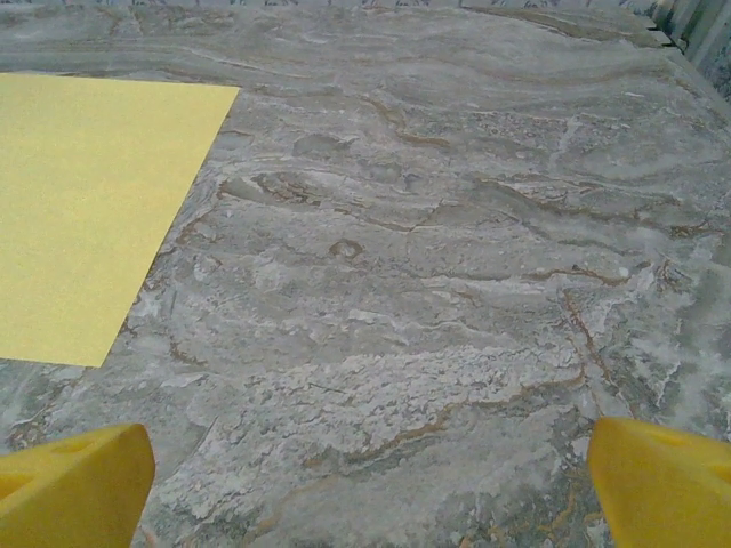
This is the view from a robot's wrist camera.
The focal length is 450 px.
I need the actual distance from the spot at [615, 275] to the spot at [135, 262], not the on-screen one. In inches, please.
8.4in.
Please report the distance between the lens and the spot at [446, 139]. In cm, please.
25.5cm.
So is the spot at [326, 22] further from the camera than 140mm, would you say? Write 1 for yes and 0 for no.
1
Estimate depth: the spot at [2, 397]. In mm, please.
159mm.
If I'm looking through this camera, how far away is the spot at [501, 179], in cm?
23.4cm.
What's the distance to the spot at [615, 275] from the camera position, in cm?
19.6cm.
